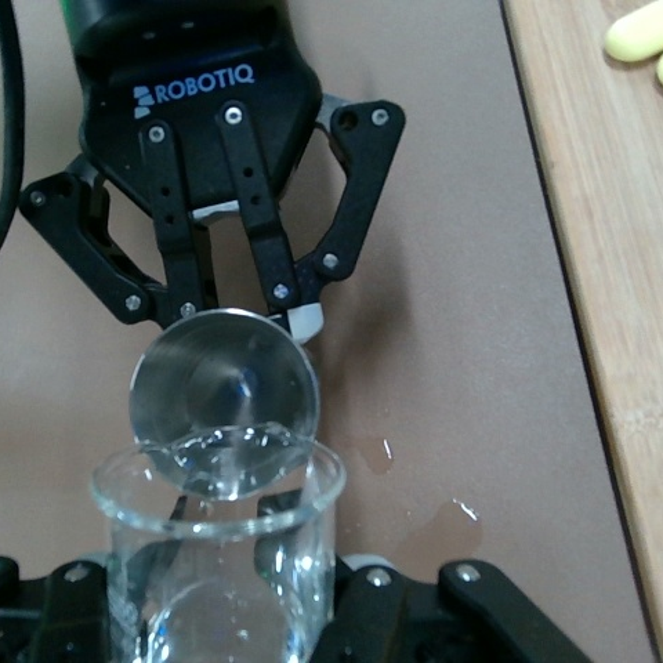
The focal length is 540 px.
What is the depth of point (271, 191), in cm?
17.9
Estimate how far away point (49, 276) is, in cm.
36.1
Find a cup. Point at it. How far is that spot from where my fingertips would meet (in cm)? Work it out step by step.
Where the fingertips would meet: pixel (241, 528), depth ~ 16.4 cm
Cup: pixel (216, 580), depth ~ 12.1 cm
Forward = object depth - fingertip depth = 12.1 - 16.4 = -4.3 cm
Right of the fingertips ~ -0.3 cm
Down from the fingertips ~ -0.4 cm
Distance = sqrt(forward**2 + right**2 + down**2) = sqrt((-4.3)**2 + (-0.3)**2 + (-0.4)**2) = 4.3 cm
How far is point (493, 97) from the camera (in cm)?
26.8
